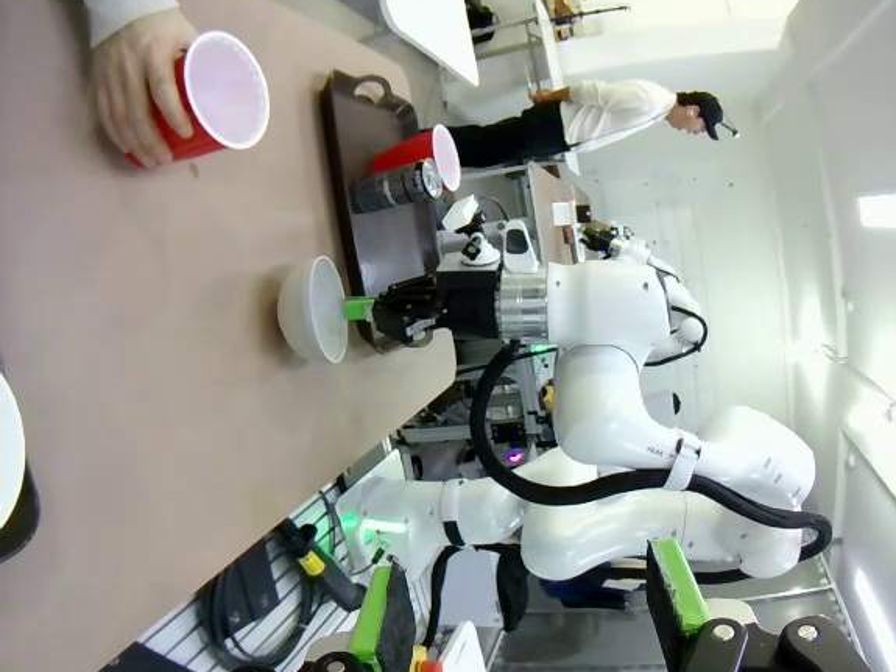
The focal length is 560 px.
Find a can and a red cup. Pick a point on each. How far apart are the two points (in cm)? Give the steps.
Can: pixel (416, 181), depth ≈ 71.5 cm
Red cup: pixel (430, 145), depth ≈ 72.5 cm
Offset in the image plane ≈ 5.8 cm
Depth offset = 72.5 - 71.5 = 1.0 cm
Total distance = √(offset in the image plane² + depth offset²) = √(5.8² + 1.0²) = 5.9 cm
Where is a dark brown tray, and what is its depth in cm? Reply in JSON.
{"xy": [390, 244], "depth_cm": 81.6}
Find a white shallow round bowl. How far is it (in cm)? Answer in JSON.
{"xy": [16, 457], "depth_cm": 26.3}
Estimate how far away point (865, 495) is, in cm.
292.3
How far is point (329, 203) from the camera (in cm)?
75.6
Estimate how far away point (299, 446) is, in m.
0.649
